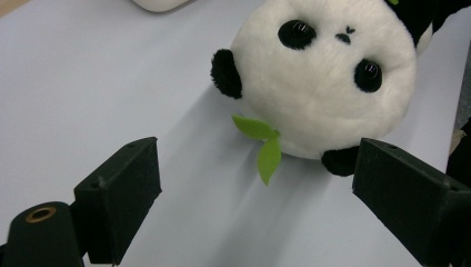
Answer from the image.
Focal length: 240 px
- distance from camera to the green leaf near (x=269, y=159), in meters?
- 0.169 meters
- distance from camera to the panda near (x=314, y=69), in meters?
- 0.141 meters
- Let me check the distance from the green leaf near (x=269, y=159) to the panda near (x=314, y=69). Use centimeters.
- 6.7 centimeters
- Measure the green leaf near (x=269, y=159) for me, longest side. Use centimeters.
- 2.9 centimeters
